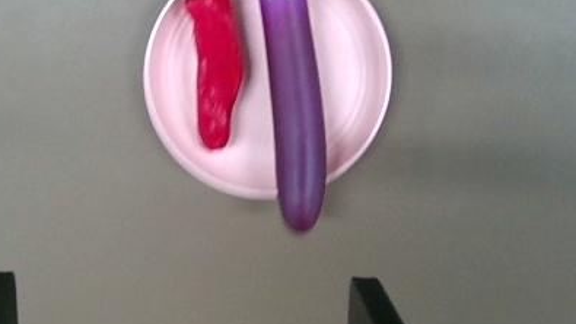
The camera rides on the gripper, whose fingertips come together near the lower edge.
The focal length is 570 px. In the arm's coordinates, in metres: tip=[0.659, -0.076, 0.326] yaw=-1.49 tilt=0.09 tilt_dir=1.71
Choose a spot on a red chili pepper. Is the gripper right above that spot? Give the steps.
Red chili pepper: at (218, 67)
Spot straight below the gripper: (239, 132)
Gap right in the image ≈ -0.013 m
Gap up in the image ≈ 0.057 m
Image right, in the arm's axes = (cos(yaw), sin(yaw)) = (cos(-1.49), sin(-1.49)) = (0.081, -0.997)
Image up, in the arm's axes = (-sin(yaw), cos(yaw)) = (0.997, 0.081)
Move = gap right × image right + gap up × image up = -0.013 × (0.081, -0.997) + 0.057 × (0.997, 0.081) = (0.056, 0.018) m
New position = tip + move = (0.659, -0.076) + (0.056, 0.018) = (0.715, -0.058) m
Length of the move = √(0.056² + 0.018²) = 0.059 m
Lined up (within 0.02 m)? 0.059 ≥ 0.02, so no
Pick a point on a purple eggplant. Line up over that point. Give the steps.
Purple eggplant: at (293, 89)
Spot straight below the gripper: (239, 132)
Gap right in the image ≈ 0.044 m
Gap up in the image ≈ 0.041 m
Image right, in the arm's axes = (cos(yaw), sin(yaw)) = (cos(-1.49), sin(-1.49)) = (0.081, -0.997)
Image up, in the arm's axes = (-sin(yaw), cos(yaw)) = (0.997, 0.081)
Move = gap right × image right + gap up × image up = 0.044 × (0.081, -0.997) + 0.041 × (0.997, 0.081) = (0.044, -0.041) m
New position = tip + move = (0.659, -0.076) + (0.044, -0.041) = (0.703, -0.117) m
Length of the move = √(0.044² + (-0.041)²) = 0.060 m
Already lined up (within 0.02 m)? 0.060 ≥ 0.02, so no
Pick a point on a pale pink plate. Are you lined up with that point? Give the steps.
Pale pink plate: at (355, 76)
Spot straight below the gripper: (239, 132)
Gap right in the image ≈ 0.096 m
Gap up in the image ≈ 0.046 m
Image right, in the arm's axes = (cos(yaw), sin(yaw)) = (cos(-1.49), sin(-1.49)) = (0.081, -0.997)
Image up, in the arm's axes = (-sin(yaw), cos(yaw)) = (0.997, 0.081)
Move = gap right × image right + gap up × image up = 0.096 × (0.081, -0.997) + 0.046 × (0.997, 0.081) = (0.054, -0.092) m
New position = tip + move = (0.659, -0.076) + (0.054, -0.092) = (0.713, -0.168) m
Length of the move = √(0.054² + (-0.092)²) = 0.107 m
Lined up (within 0.02 m)? 0.107 ≥ 0.02, so no
